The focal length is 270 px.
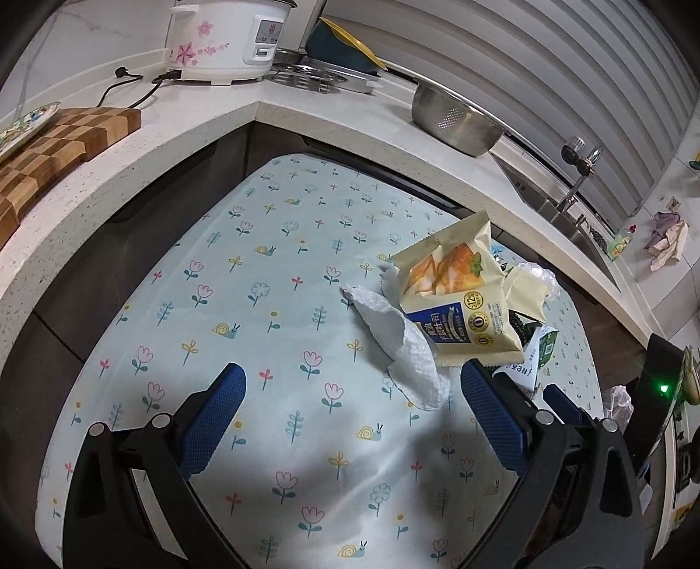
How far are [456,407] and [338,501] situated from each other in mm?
133

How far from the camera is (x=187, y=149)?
0.250m

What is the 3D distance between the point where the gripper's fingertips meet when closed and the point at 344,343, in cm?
9.6

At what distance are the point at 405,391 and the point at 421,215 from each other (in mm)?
289

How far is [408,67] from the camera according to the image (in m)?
0.703

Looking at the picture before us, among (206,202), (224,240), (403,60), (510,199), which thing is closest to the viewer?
(224,240)

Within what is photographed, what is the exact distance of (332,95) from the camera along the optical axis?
50.6 centimetres

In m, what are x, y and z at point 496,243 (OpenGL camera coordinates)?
(0.275, 0.078, -0.453)

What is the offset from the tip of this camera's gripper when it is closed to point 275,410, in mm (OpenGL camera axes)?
(-53, -54, -40)

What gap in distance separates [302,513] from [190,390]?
11.4cm

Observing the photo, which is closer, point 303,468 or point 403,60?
point 303,468

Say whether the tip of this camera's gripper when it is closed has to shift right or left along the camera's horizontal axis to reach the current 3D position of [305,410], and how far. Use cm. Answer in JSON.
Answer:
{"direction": "left", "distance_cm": 3.3}

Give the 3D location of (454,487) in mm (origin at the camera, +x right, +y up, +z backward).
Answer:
(85, -168, -163)

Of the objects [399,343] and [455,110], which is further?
[455,110]

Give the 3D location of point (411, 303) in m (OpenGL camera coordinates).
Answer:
(0.049, -0.015, -0.212)

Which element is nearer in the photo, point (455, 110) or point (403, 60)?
point (455, 110)

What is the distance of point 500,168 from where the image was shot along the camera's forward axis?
0.633 metres

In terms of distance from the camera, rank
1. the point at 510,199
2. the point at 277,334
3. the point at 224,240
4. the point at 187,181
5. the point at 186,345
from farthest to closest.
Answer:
the point at 510,199, the point at 187,181, the point at 224,240, the point at 277,334, the point at 186,345

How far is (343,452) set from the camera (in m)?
0.165

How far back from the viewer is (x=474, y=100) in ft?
2.406

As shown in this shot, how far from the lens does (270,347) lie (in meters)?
0.200

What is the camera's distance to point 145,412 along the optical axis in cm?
13.0

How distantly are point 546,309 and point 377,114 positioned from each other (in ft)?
1.684

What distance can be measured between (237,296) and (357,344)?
0.112 metres

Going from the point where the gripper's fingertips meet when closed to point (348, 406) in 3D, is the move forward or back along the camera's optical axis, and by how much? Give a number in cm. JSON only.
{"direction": "forward", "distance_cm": 5.9}

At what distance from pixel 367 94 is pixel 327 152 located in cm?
41.1

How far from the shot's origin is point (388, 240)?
1.107 ft
